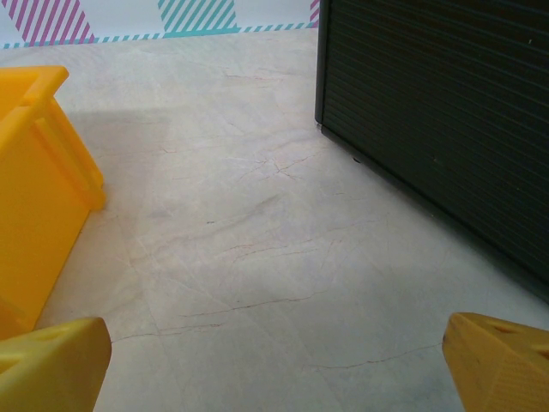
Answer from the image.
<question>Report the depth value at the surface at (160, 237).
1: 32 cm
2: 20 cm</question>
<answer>2: 20 cm</answer>
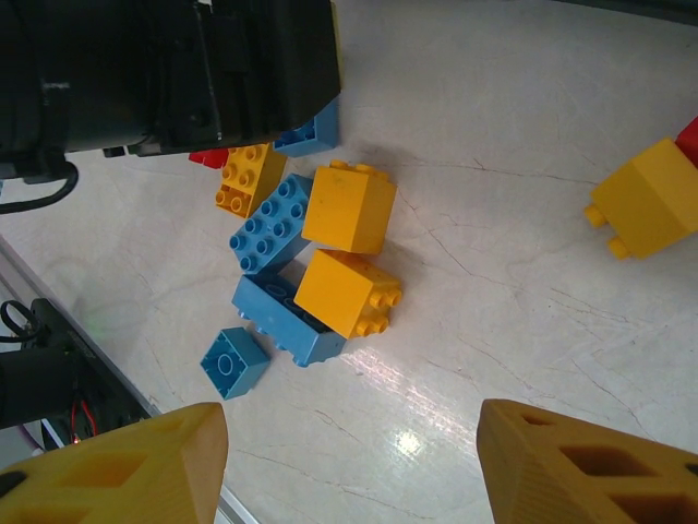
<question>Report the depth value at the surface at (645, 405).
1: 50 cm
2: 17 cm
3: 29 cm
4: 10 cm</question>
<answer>2: 17 cm</answer>
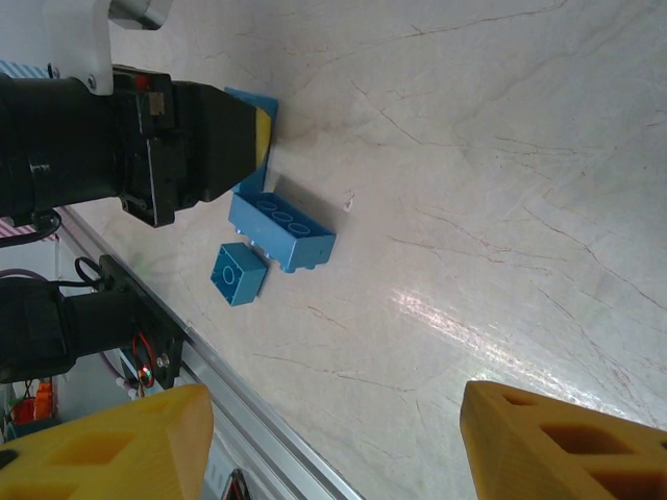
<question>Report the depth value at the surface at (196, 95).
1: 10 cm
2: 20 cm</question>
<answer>2: 20 cm</answer>
